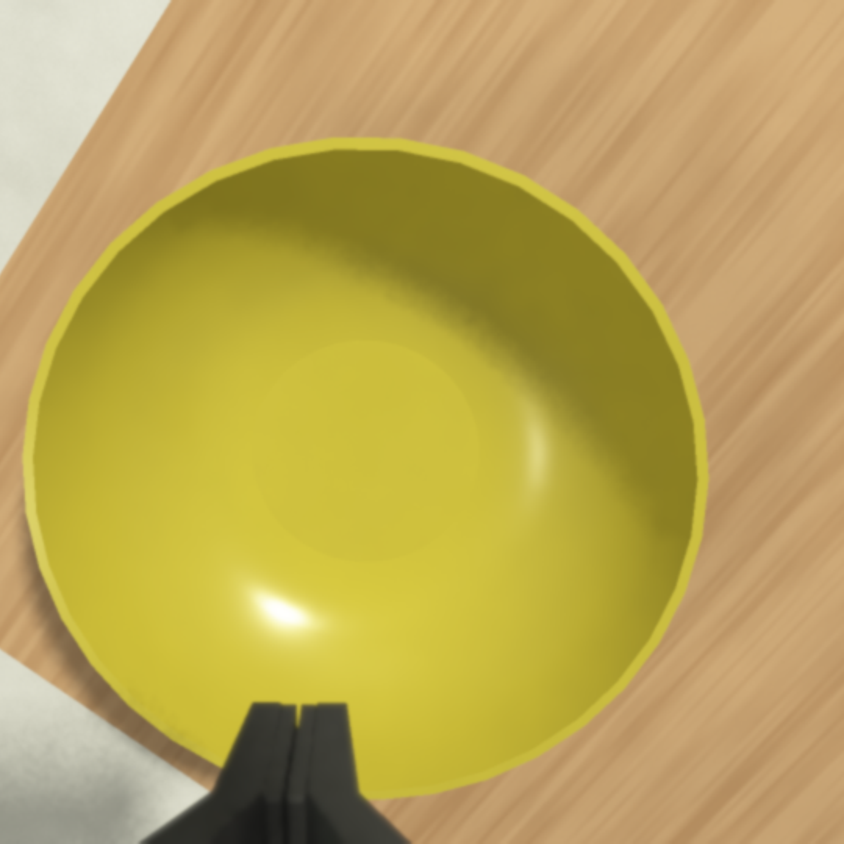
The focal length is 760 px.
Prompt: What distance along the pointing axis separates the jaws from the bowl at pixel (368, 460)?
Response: 16.0 cm from the fingertips.

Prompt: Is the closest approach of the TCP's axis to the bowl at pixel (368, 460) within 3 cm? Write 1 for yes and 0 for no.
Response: 1

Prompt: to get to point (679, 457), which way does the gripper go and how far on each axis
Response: Looks like 9.9 cm right, 2.0 cm up and 11.2 cm forward.

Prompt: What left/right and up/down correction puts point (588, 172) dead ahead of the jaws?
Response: It needs 8.2 cm right and 10.4 cm up.

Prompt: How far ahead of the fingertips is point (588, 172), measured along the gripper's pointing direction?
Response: Approximately 16.1 cm.

